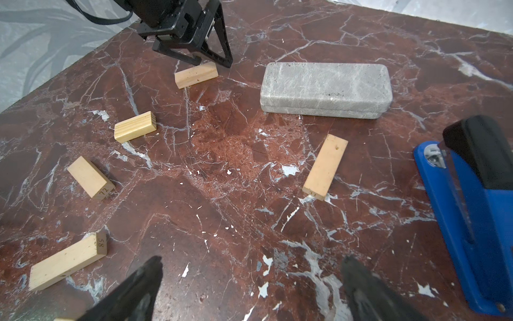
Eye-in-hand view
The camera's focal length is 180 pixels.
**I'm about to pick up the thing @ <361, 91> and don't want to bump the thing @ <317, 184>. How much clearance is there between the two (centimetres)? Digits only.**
3.6

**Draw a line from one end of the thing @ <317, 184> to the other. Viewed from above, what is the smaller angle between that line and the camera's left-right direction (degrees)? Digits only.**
59

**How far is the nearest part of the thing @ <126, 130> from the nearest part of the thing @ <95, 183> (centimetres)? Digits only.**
4.4

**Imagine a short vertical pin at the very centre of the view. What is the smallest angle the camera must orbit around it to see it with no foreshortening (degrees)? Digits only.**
61

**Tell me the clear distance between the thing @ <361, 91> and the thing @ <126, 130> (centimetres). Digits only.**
16.6

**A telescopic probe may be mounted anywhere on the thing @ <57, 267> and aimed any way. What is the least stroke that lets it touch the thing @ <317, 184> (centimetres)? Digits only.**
23.5

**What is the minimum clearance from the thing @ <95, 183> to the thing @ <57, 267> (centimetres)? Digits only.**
4.6

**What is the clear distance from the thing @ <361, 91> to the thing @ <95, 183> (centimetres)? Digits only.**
22.6

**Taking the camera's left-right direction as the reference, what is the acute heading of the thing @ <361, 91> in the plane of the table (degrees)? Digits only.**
11

